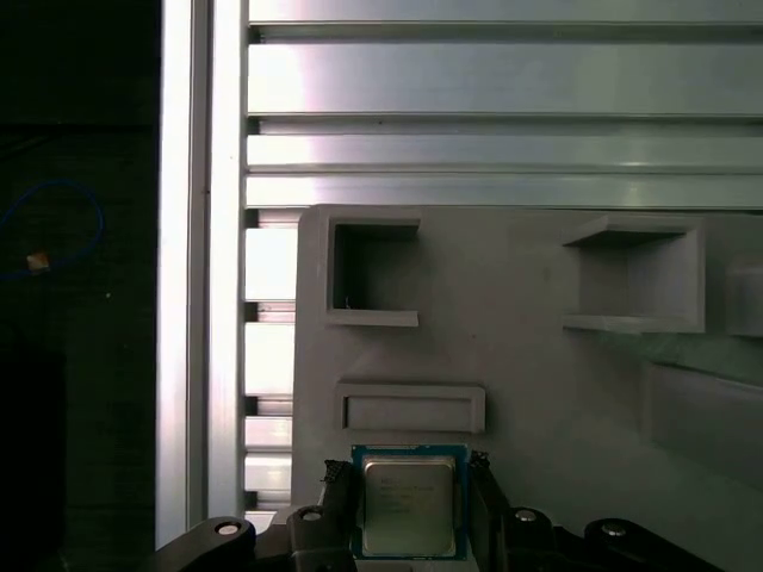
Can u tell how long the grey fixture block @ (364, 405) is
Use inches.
2

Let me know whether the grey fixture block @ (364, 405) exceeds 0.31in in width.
Yes

